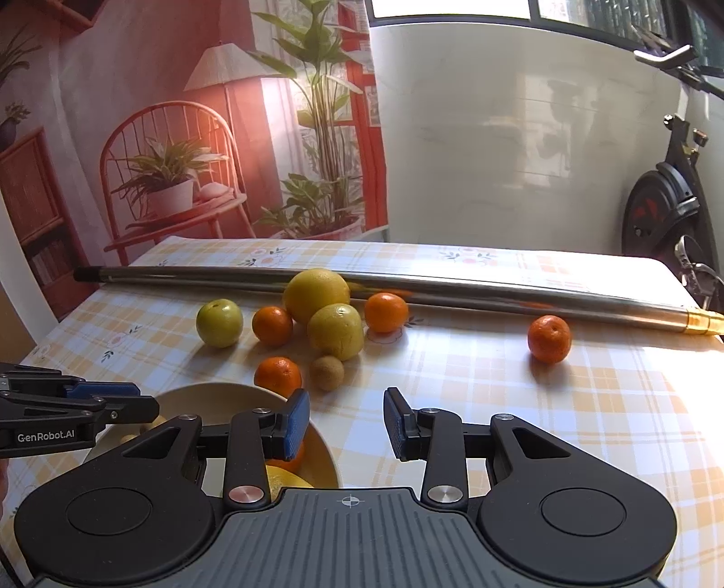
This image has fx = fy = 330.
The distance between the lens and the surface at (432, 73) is 1.00m.
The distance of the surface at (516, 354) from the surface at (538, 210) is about 1.24m.
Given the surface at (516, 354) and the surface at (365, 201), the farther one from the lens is the surface at (365, 201).
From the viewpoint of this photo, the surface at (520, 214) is 1.24m away.
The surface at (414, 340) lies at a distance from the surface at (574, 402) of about 0.15m.
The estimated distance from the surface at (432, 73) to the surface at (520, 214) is 0.68m.
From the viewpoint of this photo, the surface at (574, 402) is 0.21m away.
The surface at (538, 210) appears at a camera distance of 1.20m.
